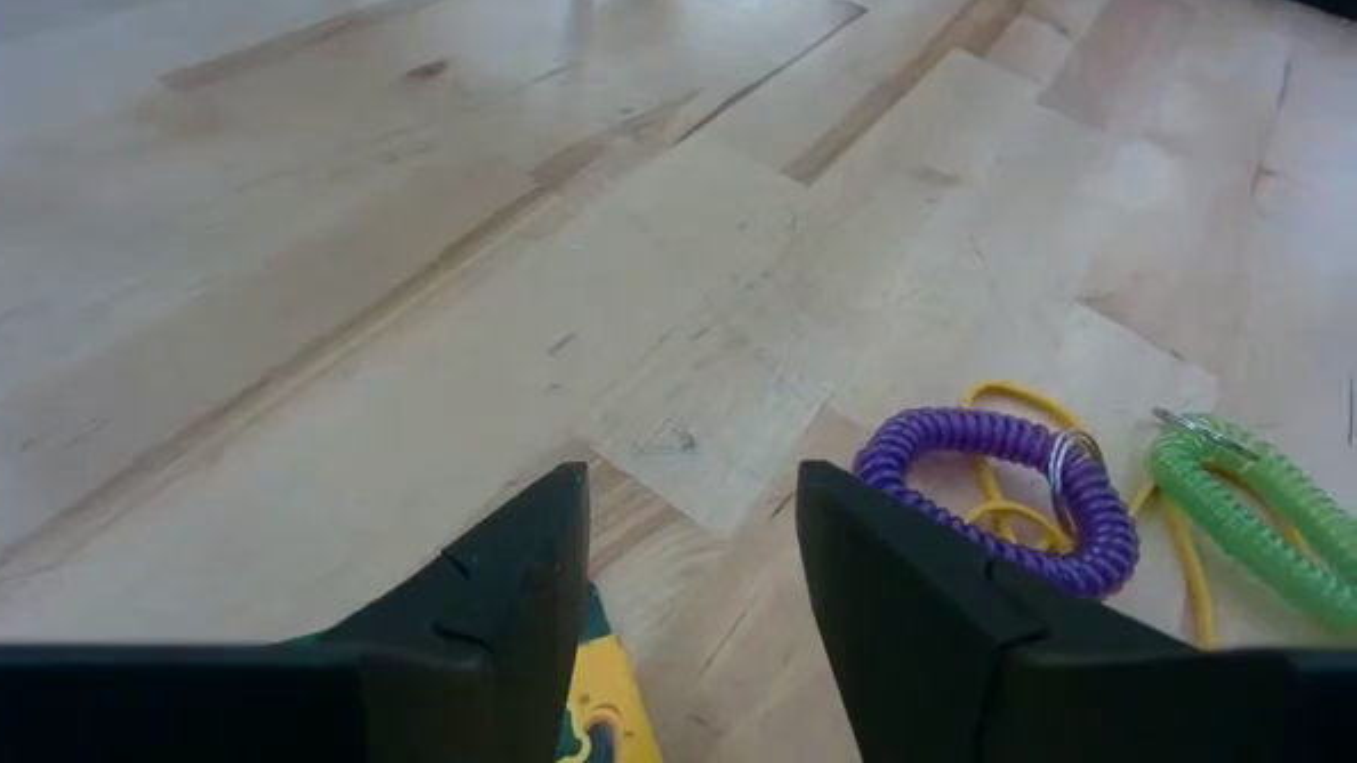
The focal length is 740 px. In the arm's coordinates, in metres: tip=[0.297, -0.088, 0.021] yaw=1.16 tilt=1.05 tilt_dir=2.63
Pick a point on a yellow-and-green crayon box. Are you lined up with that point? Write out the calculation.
Yellow-and-green crayon box: pixel (601, 707)
Where the gripper would land if it went straight down: (653, 586)
Offset right in the image ≈ -0.010 m
Offset up in the image ≈ -0.024 m
Image right, in the arm's axes = (cos(yaw), sin(yaw)) = (cos(1.16), sin(1.16)) = (0.399, 0.917)
Image up, in the arm's axes = (-sin(yaw), cos(yaw)) = (-0.917, 0.399)
Move = offset right × image right + offset up × image up = -0.010 × (0.399, 0.917) + (-0.024) × (-0.917, 0.399) = (0.018, -0.019) m
Goal = tip + move = (0.297, -0.088) + (0.018, -0.019) = (0.315, -0.107) m
Distance to move = √(0.018² + (-0.019)²) = 0.026 m
Lined up (within 0.02 m)? 0.026 ≥ 0.02, so no
